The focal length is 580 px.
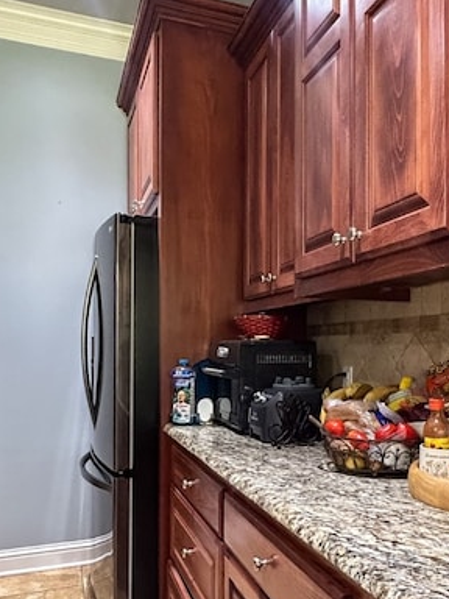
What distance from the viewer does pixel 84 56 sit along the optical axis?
3.32 metres

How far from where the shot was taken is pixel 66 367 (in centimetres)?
319

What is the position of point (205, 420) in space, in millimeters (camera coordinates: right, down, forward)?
(-63, 468, 2180)

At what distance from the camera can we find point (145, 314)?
230cm

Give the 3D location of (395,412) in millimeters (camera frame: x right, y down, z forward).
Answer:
(433, 287, 1381)

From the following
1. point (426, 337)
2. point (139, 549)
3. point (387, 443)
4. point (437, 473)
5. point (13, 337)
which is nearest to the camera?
point (437, 473)

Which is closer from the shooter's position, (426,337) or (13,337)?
(426,337)

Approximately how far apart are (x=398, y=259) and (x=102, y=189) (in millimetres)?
2414

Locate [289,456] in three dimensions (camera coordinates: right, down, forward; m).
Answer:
(0.18, 0.42, 1.48)

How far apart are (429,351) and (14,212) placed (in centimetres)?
237

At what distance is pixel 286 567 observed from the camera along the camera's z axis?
38.8 inches

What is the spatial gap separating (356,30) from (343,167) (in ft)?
0.95

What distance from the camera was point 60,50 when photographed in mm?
3290

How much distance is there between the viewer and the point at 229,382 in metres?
2.06

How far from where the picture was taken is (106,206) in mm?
3301

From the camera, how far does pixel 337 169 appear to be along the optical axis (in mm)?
1385

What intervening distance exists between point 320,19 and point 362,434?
1027 mm

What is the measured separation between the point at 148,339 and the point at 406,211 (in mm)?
1389

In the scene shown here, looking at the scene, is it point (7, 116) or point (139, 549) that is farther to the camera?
point (7, 116)

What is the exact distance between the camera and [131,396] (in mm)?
2236

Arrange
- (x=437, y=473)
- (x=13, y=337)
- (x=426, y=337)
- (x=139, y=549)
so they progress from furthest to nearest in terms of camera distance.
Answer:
1. (x=13, y=337)
2. (x=139, y=549)
3. (x=426, y=337)
4. (x=437, y=473)

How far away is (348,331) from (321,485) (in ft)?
3.20

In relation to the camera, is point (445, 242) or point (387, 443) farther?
point (387, 443)
